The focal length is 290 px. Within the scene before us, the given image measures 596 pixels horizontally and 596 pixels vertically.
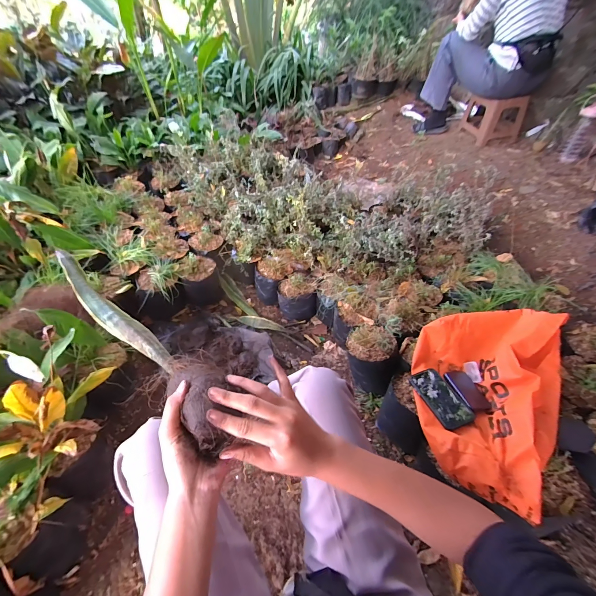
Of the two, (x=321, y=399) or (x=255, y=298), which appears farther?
(x=255, y=298)

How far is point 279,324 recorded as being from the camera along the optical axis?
1140mm

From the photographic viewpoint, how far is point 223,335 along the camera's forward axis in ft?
3.66

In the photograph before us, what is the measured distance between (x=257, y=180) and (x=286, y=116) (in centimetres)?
95.2

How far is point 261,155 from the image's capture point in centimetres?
150.5

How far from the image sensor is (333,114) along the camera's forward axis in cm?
205.0

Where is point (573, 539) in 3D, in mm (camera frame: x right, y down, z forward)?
(599, 526, 626)

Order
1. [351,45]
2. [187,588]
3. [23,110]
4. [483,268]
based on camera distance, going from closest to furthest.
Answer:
[187,588] < [483,268] < [23,110] < [351,45]

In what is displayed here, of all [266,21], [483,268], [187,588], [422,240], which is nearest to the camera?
[187,588]

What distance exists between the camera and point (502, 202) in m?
1.49

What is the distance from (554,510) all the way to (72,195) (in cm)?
184.1

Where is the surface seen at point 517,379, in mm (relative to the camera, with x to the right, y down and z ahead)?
(491, 182, 643)

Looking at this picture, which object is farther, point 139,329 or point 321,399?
point 321,399

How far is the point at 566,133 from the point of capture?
189.8 centimetres

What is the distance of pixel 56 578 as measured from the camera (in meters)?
0.63

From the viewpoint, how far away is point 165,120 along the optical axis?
1592mm

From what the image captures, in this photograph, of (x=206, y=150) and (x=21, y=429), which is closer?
(x=21, y=429)

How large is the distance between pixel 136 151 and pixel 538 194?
6.814ft

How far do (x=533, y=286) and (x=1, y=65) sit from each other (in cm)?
241.8

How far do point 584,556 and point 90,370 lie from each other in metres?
1.27

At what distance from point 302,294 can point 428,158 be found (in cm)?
146.1

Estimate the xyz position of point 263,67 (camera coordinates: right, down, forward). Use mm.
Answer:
(-243, -1620, 2026)

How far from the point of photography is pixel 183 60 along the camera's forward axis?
161.4cm
